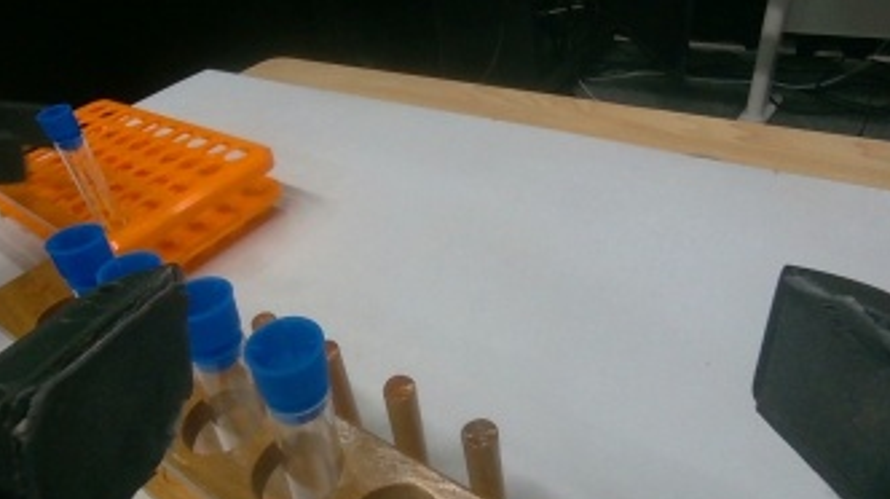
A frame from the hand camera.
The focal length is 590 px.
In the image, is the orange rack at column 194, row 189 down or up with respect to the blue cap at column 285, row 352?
up
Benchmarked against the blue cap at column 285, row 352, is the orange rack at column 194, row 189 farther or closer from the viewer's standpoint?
farther
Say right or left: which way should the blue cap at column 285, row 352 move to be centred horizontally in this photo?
right
